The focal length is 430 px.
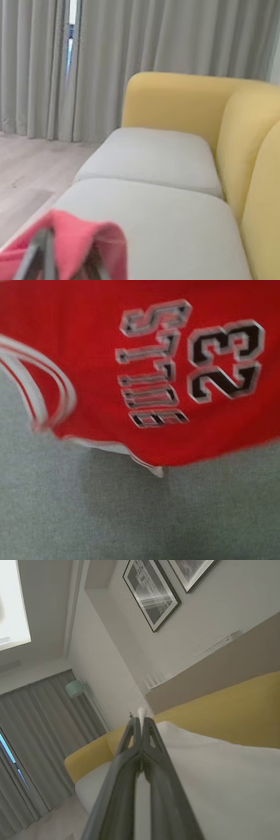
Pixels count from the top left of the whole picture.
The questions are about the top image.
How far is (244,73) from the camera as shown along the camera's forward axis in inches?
137.54

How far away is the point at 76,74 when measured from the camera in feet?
11.84

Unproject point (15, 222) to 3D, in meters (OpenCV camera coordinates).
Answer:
(-0.567, 0.374, 1.894)

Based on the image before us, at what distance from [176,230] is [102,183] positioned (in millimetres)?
413

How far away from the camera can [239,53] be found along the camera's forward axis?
11.379 feet

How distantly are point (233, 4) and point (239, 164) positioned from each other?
2099mm

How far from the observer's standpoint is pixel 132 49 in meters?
3.54

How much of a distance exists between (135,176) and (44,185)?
40.19 inches

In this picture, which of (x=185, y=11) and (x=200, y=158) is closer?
(x=200, y=158)

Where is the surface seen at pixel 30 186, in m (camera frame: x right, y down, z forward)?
(-0.623, 0.261, 2.400)

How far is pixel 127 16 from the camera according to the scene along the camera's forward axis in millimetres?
3508

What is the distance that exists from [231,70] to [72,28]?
4.156 ft

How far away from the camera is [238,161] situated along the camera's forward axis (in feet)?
5.40

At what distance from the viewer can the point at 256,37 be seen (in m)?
3.45

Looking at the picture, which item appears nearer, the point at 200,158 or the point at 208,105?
the point at 200,158

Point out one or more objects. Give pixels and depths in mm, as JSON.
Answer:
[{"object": "grey seat cushions", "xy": [179, 276], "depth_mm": 878}]

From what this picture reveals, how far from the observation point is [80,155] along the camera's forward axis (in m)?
3.22

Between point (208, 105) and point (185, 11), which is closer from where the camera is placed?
point (208, 105)
